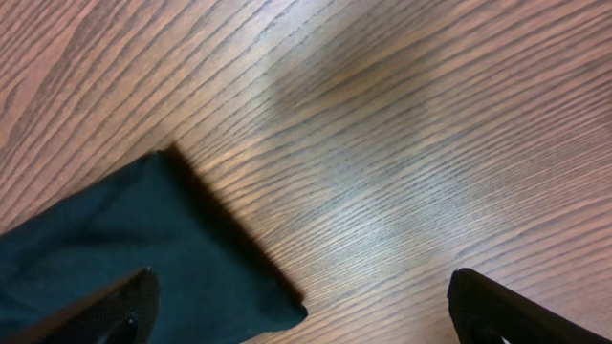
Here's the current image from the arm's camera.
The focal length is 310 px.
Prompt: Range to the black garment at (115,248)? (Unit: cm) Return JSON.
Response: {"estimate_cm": 27.1}

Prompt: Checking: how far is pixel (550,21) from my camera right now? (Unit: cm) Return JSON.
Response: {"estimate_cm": 17.3}

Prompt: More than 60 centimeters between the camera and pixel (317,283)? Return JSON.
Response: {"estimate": false}

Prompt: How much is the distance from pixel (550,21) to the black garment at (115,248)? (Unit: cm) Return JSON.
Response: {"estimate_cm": 35.5}

